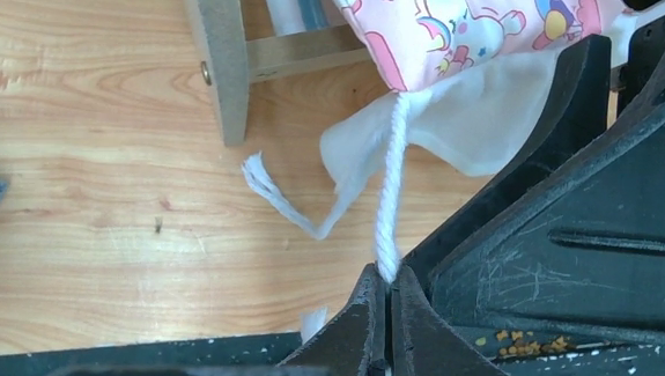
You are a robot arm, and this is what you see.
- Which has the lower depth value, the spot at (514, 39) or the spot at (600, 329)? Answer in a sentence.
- When the spot at (514, 39) and the spot at (600, 329) are compared by distance to the camera, the closer is the spot at (600, 329).
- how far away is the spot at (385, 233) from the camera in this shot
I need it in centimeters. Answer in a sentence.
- The spot at (385, 233) is at a depth of 13.8 cm.
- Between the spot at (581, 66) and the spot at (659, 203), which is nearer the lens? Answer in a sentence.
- Comparing the spot at (659, 203) and the spot at (581, 66), the smaller distance from the camera belongs to the spot at (659, 203).
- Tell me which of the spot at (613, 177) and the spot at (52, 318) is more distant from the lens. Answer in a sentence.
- Of the spot at (613, 177) and the spot at (52, 318), the more distant from the viewpoint is the spot at (52, 318).
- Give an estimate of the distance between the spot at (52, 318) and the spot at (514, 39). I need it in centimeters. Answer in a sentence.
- A string stretched from the spot at (52, 318) to the spot at (514, 39) would measure 30.7 cm.
